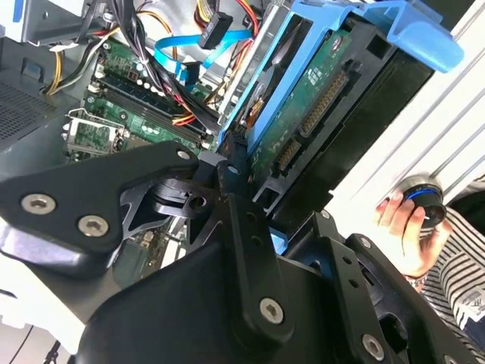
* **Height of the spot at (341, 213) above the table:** 0.0 centimetres
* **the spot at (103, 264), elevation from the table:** 34.2 centimetres
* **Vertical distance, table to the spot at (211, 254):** 33.0 centimetres
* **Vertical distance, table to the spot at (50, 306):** 34.9 centimetres
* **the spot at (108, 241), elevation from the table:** 33.9 centimetres
